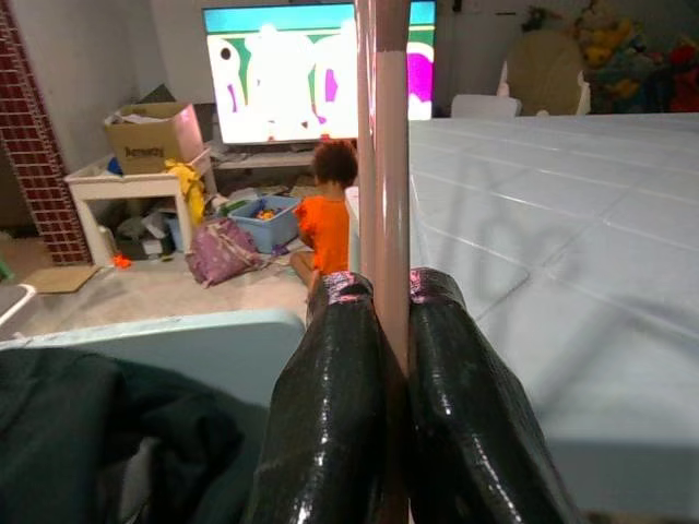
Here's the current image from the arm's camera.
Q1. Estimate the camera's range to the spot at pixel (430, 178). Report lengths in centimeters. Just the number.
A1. 46.3

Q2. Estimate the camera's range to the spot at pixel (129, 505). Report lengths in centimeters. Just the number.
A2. 24.9

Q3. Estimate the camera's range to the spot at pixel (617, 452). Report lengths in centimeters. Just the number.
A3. 16.0

